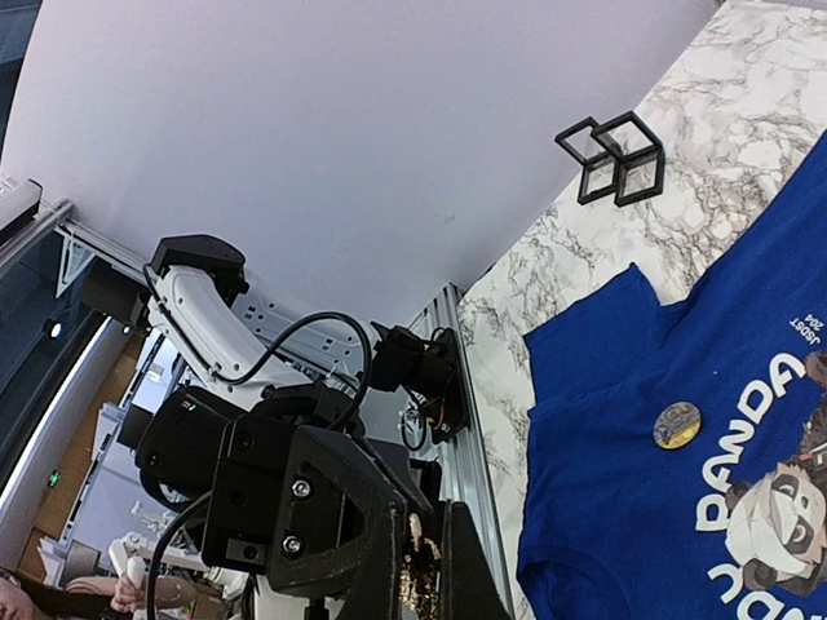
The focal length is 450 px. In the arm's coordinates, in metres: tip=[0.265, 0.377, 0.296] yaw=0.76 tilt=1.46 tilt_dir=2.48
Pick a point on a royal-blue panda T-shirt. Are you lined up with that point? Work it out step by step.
Royal-blue panda T-shirt: at (641, 530)
Where the gripper would land if it went straight down: (737, 588)
Error right in the image: about -0.056 m
Error up in the image: about 0.079 m
Image right, in the arm's axes = (cos(yaw), sin(yaw)) = (cos(0.76), sin(0.76)) = (0.725, 0.689)
Image up, in the arm's axes = (-sin(yaw), cos(yaw)) = (-0.689, 0.725)
Move = error right * image right + error up * image up = -0.056 * (0.725, 0.689) + 0.079 * (-0.689, 0.725) = (-0.095, 0.019) m
Goal = tip + move = (0.265, 0.377) + (-0.095, 0.019) = (0.170, 0.396) m
Distance to move = sqrt((-0.095)^2 + 0.019^2) = 0.097 m
Lined up (within 0.02 m)? 0.097 >= 0.02, so no
